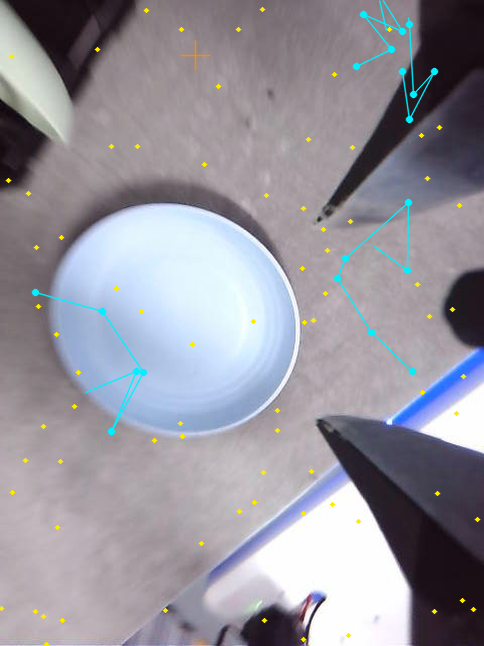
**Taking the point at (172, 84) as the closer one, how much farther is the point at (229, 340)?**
6.8 cm

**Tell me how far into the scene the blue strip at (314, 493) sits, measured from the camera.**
43.9 cm

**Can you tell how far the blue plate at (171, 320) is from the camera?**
38.3 cm

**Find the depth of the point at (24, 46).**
21.0 cm

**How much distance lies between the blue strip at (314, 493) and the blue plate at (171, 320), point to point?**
21.8 cm

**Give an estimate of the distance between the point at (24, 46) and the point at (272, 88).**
16.3 cm

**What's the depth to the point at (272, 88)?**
31.3 cm

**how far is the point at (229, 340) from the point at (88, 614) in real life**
38.6 cm

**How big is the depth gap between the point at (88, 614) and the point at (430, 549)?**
45.6 cm

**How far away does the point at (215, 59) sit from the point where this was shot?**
31.0 cm

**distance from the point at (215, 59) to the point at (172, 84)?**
3.4 cm

